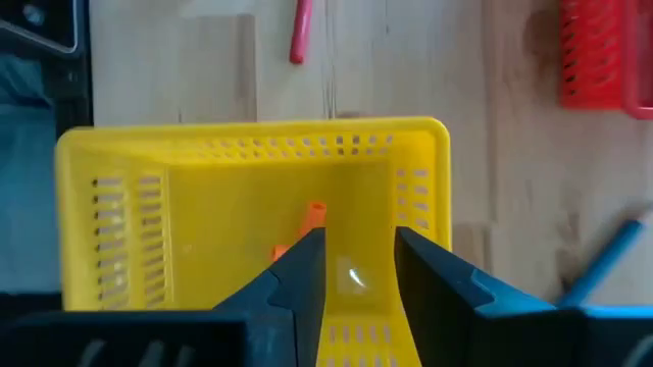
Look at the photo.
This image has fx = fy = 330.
In the left-right direction, the yellow bin at 185,197 is displaced from the claw by 9.3 centimeters left.
The approach-axis offset between the TCP and the yellow bin at 185,197 is 7.3 centimeters.
